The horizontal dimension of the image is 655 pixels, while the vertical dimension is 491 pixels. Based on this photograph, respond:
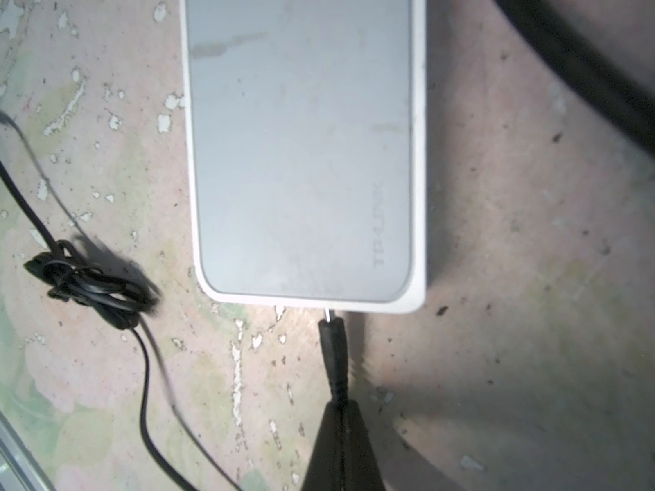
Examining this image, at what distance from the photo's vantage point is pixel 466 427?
8.1cm

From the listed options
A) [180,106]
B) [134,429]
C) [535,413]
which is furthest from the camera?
[134,429]

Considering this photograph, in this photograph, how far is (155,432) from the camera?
0.133 m

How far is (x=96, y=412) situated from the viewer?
149 mm

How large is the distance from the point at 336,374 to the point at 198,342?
6.8 cm

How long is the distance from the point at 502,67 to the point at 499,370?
7.9 cm

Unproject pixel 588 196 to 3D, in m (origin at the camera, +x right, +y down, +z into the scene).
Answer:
(0.067, -0.012, 0.069)

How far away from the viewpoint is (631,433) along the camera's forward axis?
6.7 cm

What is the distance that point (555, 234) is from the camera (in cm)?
7.2

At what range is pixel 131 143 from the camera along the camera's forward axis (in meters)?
0.129

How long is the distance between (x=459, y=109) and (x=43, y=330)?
231 mm

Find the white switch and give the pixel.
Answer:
(300, 148)

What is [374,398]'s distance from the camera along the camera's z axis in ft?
0.300

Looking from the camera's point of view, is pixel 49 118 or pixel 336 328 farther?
pixel 49 118

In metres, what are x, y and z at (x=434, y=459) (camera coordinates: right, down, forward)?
(0.034, 0.064, 0.085)

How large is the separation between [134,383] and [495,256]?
165mm

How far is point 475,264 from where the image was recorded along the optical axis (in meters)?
0.079
